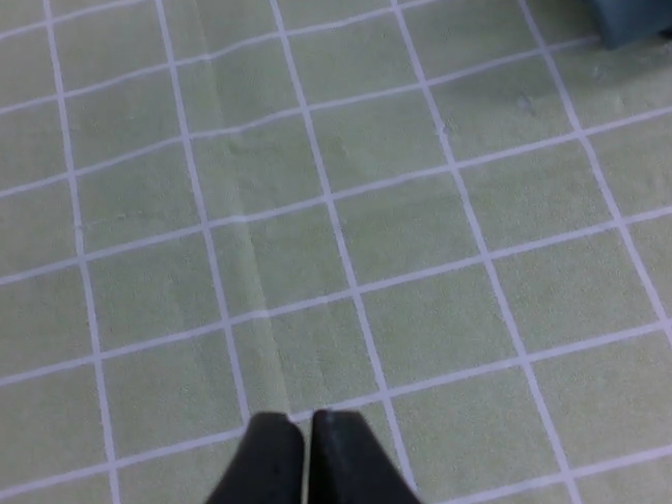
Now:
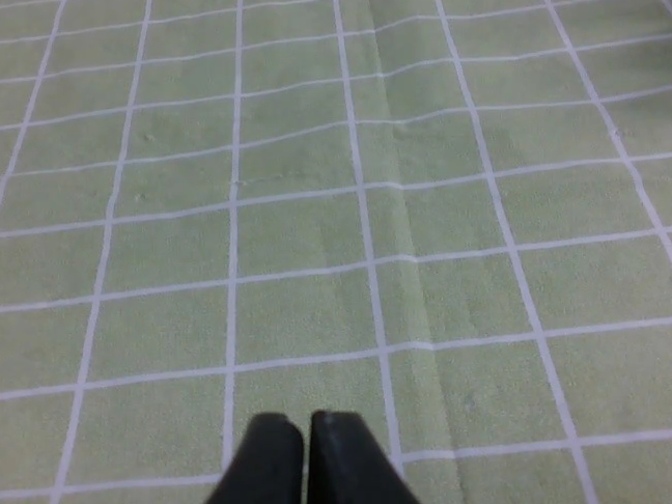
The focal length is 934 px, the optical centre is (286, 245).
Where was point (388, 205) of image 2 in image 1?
[235, 248]
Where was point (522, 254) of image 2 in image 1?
[364, 298]
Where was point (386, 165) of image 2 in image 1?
[226, 191]
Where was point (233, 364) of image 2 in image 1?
[114, 459]
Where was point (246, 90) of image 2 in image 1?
[68, 87]
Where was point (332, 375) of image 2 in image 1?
[205, 463]
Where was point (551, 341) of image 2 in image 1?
[395, 401]
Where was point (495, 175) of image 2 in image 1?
[333, 197]
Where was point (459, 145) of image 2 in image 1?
[296, 157]
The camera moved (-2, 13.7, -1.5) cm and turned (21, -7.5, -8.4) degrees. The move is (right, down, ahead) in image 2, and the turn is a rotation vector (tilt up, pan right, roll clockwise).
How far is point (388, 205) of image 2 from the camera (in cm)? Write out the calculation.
Same point in image 1: (235, 248)
Lens distortion: small
With the camera's turn undone = (235, 248) rotated by (-21, 7.5, 8.4) degrees = (333, 608)
Shift in y = 608 - 205 = 403 px
Pixels from centre = 608 - 245 = 363 px
Depth = (focal length × move down - pixels from centre × move ahead) / shift = (934 × 13.7 - 363 × (-1.5)) / 403 = (12795.8 - (-544.5)) / 403 = 13340.3 / 403 = 33.1 cm
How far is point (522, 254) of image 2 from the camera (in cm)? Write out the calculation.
Same point in image 1: (364, 298)
Lens distortion: small
With the camera's turn undone = (364, 298) rotated by (-21, 7.5, 8.4) degrees = (467, 693)
Shift in y = 693 - 254 = 439 px
Pixels from centre = 693 - 245 = 448 px
Depth = (focal length × move down - pixels from centre × move ahead) / shift = (934 × 13.7 - 448 × (-1.5)) / 439 = (12795.8 - (-672)) / 439 = 13467.8 / 439 = 30.7 cm
